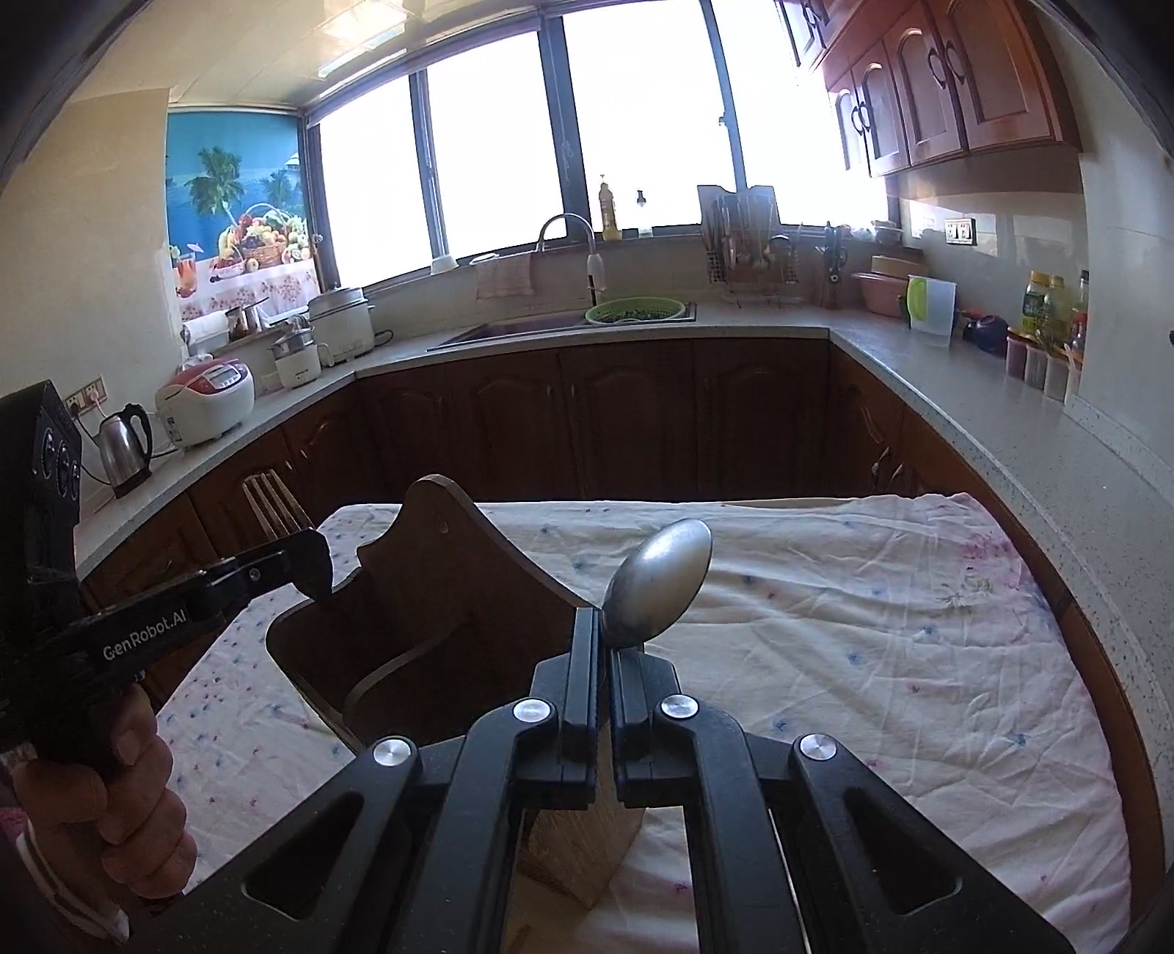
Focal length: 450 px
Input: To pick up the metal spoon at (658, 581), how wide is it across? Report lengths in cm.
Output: 1.9 centimeters
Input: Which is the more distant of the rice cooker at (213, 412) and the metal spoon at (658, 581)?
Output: The rice cooker
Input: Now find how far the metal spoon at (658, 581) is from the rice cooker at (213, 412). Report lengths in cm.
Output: 127.6 centimeters
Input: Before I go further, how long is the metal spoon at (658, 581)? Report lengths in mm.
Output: 39 millimeters
